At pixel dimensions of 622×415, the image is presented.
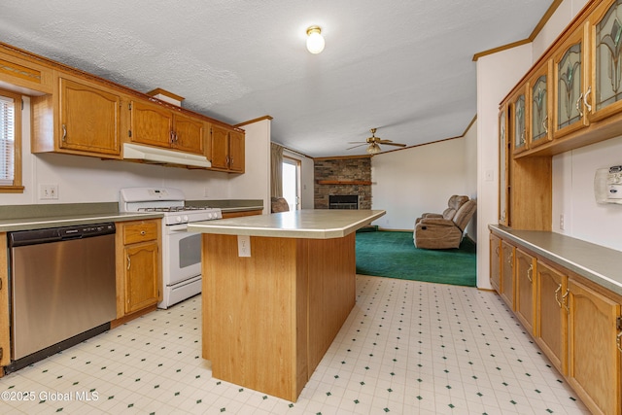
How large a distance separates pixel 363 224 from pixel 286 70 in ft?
6.63

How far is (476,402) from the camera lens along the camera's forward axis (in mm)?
1349

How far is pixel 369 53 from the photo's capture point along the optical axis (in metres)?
2.65

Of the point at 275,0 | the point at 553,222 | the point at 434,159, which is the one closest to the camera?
the point at 275,0

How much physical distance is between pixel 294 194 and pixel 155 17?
5.73 m

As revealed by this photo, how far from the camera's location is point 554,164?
7.51 ft

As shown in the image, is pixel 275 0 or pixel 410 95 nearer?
pixel 275 0

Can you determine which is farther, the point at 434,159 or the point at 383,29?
the point at 434,159

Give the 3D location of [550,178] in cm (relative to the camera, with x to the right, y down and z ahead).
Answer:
(205, -25, 232)

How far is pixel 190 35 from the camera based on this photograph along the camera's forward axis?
2125 mm

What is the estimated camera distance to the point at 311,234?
1.09 m

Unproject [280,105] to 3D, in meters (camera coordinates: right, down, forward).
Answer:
(-0.43, -1.42, 3.78)

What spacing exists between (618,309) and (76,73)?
11.6 ft

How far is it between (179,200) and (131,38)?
1.82m

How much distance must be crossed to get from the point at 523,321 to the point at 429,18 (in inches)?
95.8

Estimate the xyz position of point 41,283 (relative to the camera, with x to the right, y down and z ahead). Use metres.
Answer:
(-1.72, 0.48, 1.73)

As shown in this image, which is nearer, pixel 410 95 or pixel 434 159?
pixel 410 95

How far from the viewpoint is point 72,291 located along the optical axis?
1.89 metres

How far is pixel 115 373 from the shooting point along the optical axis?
1626 mm

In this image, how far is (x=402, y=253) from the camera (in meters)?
4.92

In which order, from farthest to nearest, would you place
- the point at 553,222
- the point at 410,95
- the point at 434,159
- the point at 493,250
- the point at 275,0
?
the point at 434,159
the point at 410,95
the point at 493,250
the point at 553,222
the point at 275,0

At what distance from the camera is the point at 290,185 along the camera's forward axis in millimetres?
7270

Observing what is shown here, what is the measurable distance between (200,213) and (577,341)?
3010 mm
